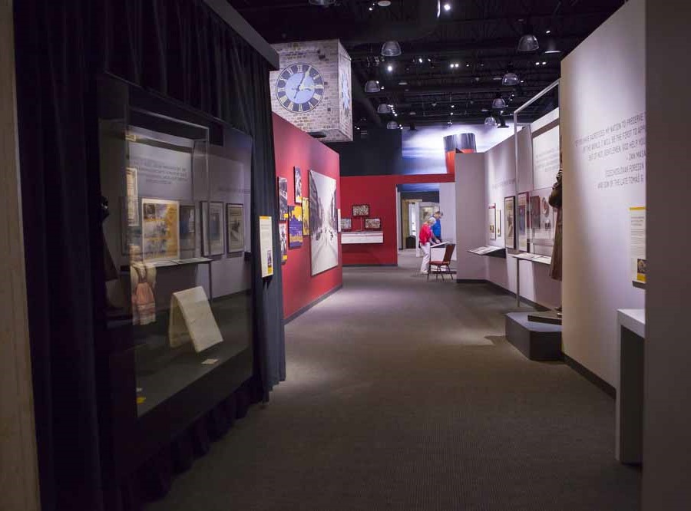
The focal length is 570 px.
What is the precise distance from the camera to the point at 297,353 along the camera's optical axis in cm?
622

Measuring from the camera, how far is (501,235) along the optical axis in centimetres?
1093

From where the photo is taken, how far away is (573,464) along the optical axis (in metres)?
3.31

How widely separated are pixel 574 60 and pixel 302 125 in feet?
17.2

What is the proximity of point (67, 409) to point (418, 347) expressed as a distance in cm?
451

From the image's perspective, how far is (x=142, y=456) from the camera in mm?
2703

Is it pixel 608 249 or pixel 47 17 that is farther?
pixel 608 249

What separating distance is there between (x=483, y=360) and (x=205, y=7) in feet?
13.3

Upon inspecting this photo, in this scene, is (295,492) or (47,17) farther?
(295,492)

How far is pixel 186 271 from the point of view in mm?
3336

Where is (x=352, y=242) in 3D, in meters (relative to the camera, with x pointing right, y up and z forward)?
(0.20, 0.41, 17.36)

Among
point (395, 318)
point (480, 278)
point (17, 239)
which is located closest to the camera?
point (17, 239)

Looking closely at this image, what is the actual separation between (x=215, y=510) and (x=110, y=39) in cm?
236

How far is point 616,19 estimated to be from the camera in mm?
4355

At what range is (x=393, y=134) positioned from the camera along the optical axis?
21.5 metres

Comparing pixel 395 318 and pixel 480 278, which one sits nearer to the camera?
pixel 395 318

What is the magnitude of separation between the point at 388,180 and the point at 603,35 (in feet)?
42.3

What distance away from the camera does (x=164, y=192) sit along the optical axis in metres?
3.17

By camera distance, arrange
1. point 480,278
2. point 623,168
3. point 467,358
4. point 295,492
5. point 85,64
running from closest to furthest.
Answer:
1. point 85,64
2. point 295,492
3. point 623,168
4. point 467,358
5. point 480,278

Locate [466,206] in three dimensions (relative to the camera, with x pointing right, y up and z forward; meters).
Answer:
(2.69, 1.09, 12.77)

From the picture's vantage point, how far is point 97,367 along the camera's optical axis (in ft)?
8.18

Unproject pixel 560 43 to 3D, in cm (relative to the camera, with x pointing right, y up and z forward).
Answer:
(464, 457, 1234)

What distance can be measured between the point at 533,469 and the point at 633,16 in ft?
10.4
